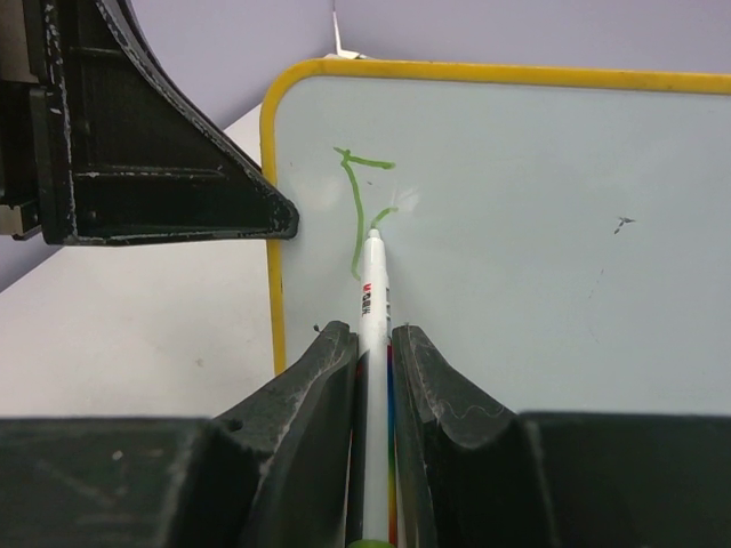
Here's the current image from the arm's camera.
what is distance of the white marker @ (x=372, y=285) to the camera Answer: 0.161 m
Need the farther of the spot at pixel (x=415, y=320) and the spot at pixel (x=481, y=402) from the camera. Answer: the spot at pixel (x=415, y=320)
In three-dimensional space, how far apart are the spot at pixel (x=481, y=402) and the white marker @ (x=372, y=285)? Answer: 0.082 m
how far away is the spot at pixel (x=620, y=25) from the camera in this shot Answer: 0.496 m
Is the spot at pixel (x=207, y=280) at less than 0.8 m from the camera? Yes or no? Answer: yes
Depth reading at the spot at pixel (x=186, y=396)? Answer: 0.395 m
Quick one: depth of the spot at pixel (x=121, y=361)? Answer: 0.421 m
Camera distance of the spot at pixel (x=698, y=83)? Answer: 0.153 m
